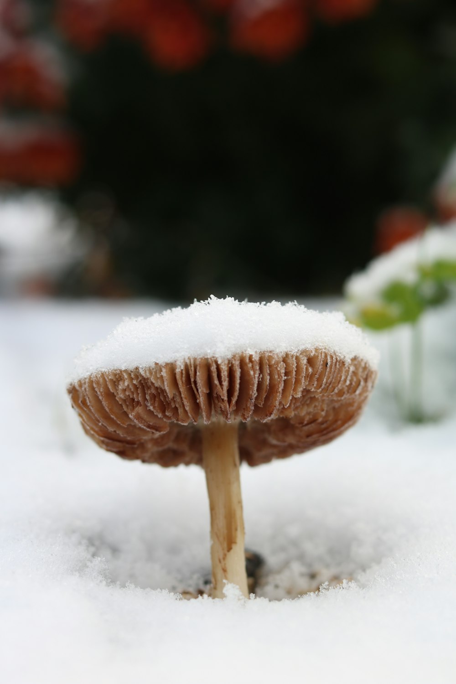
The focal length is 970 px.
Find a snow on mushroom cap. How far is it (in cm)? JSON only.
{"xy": [223, 334], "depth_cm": 16.9}
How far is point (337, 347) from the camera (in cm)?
17.3
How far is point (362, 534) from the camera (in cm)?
20.5
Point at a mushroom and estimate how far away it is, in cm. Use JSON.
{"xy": [224, 398], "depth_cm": 17.3}
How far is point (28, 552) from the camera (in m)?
0.183
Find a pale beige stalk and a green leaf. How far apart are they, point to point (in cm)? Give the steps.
Pale beige stalk: pixel (224, 505), depth ≈ 19.7 cm
Green leaf: pixel (404, 301), depth ≈ 30.4 cm
Gap across the image ≈ 7.2 cm
Depth gap = 30.4 - 19.7 = 10.7 cm
Total distance = sqrt(gap across the image^2 + depth gap^2) = sqrt(7.2^2 + 10.7^2) = 12.9 cm
